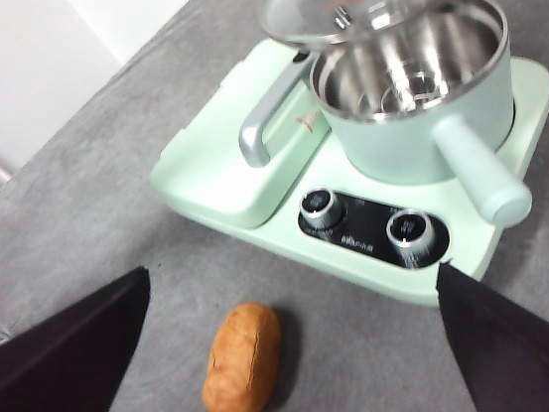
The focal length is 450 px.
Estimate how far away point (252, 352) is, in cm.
35.2
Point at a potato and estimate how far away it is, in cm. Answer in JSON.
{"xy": [239, 382], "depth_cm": 34.0}
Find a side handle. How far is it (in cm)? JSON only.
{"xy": [250, 134], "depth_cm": 40.8}
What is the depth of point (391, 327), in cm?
36.5
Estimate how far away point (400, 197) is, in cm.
37.7
